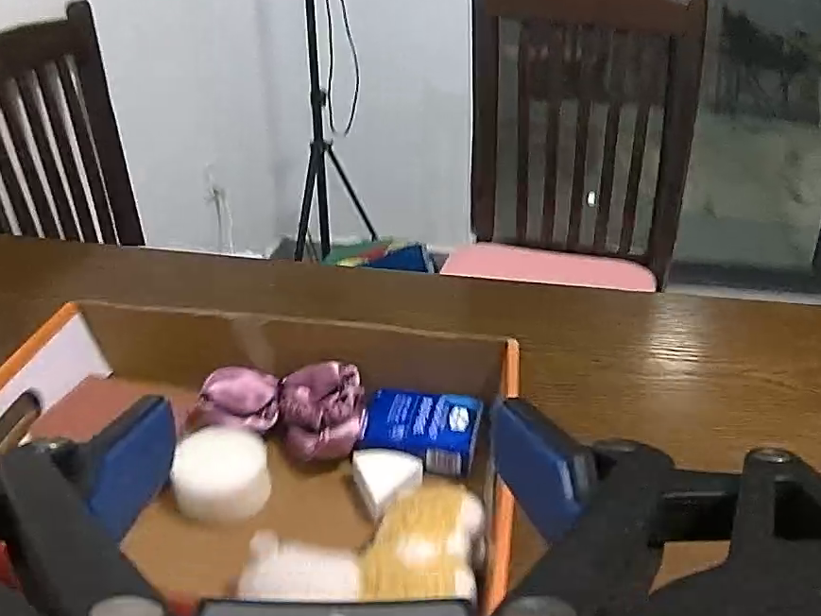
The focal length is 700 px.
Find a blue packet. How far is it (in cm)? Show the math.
Pixel: (419, 426)
Edge pixels: (364, 413), (476, 441)
Apparent size = sqrt((476 - 364)**2 + (441 - 413)**2) = 115 px
True size ~ 7.4 cm
Depth = focal length * true size / apparent size = 700 * 7.4 / 115 = 45.0 cm
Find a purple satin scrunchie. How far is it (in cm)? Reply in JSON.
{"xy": [285, 402], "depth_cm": 44.8}
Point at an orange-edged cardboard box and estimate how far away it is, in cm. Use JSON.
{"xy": [508, 365], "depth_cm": 41.0}
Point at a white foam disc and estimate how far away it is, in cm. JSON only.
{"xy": [221, 472], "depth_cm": 39.2}
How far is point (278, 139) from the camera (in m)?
2.066
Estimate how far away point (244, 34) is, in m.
1.837
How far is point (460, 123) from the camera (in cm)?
193.5
